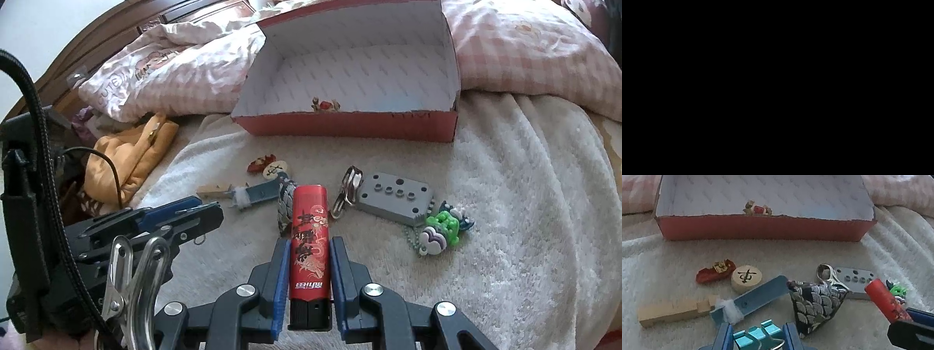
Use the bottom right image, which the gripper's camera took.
> Which sits in front relative to the camera, the round wooden disc seen at (746, 278) or the lighter seen at (885, 299)?
lighter
> Can you tell me which is farther away, the red charm seen at (714, 271) or the open red box seen at (762, 227)?
open red box
> Determine the distance from the blue blade seen at (761, 295) to the red charm seen at (714, 271). (Unit: cm) Number only.
5.4
> How wide do my fingers need to spread to hold the round wooden disc seen at (746, 278)? (Unit: cm) Number only.
3.2
> What's the camera's distance to the patterned pouch seen at (815, 306)? (Unit: cm) Number only.
16.9
> Which is further into the scene, the teal binder clip seen at (757, 339) or the blue blade seen at (761, 295)?
blue blade
